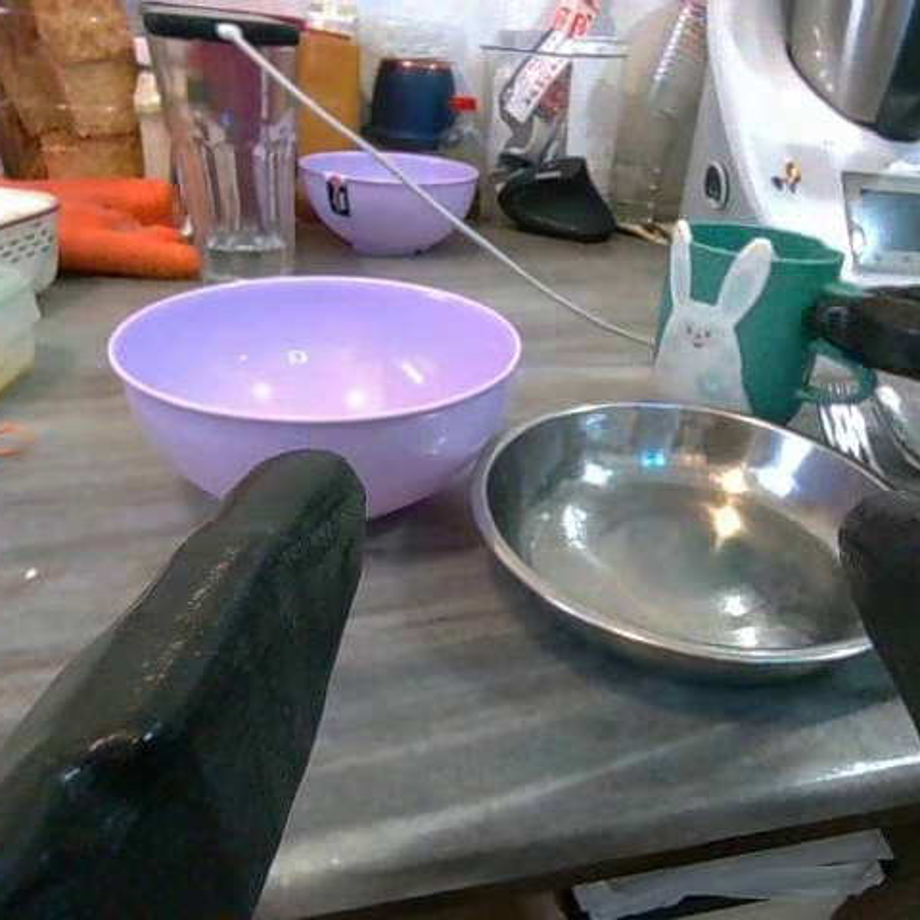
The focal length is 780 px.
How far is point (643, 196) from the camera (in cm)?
80.0
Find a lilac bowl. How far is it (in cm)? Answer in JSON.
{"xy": [388, 374], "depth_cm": 33.6}
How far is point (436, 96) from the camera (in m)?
0.683
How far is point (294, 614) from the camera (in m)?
0.076
